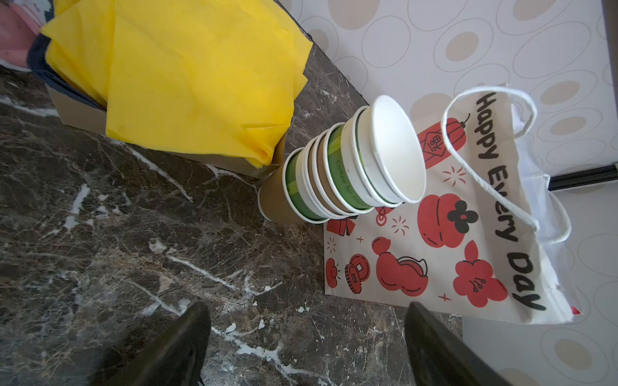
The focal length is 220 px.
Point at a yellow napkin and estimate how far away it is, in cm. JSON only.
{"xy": [194, 67], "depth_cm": 23.7}
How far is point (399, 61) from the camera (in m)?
0.517
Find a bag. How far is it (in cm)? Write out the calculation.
Location: (460, 252)
Endpoints: (451, 102), (451, 313)
Apparent size = 313 - 102 = 211 px
True size ≈ 21.3 cm
Depth = focal length * true size / apparent size = 220 * 21.3 / 211 = 22.2 cm
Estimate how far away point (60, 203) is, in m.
0.187
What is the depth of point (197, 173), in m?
0.264
